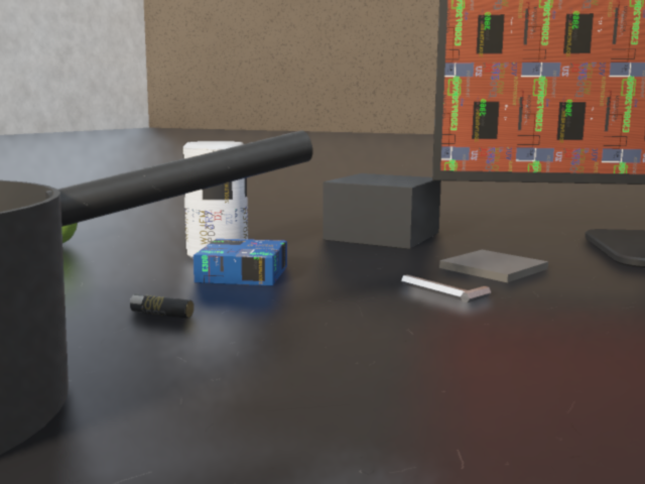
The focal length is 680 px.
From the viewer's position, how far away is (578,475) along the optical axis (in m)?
0.31

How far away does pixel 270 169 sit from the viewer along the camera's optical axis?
1.488 ft

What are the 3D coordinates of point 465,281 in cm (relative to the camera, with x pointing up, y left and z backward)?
(-3.7, -13.4, -64.1)

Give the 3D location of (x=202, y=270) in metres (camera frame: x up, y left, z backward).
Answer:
(-0.026, 0.111, -0.625)

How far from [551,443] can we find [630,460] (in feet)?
0.12

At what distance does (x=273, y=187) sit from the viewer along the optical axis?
4.399 ft

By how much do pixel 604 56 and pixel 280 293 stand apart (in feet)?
1.46

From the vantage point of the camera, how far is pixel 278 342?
475 millimetres

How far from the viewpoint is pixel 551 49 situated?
2.440 ft

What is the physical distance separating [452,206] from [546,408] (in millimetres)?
752

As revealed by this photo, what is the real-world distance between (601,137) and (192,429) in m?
0.59

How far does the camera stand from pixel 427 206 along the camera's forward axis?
82.5 cm

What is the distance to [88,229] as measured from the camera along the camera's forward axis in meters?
0.89

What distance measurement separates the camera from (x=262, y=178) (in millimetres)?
1480

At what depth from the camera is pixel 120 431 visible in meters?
0.34

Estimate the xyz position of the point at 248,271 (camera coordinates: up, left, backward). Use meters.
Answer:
(-0.027, 0.068, -0.619)
